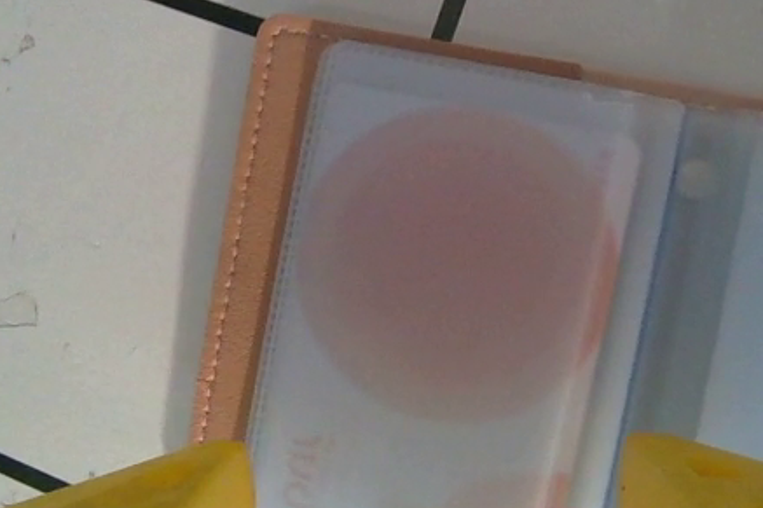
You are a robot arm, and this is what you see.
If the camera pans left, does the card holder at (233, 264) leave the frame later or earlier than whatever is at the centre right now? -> later
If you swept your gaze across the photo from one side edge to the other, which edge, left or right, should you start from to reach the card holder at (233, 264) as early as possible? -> left
